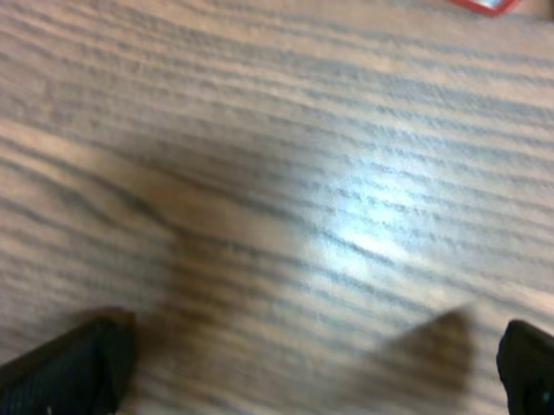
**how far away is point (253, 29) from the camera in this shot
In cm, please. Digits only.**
10.9

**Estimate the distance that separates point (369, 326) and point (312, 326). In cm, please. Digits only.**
1.6

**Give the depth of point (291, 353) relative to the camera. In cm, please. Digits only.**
10.3

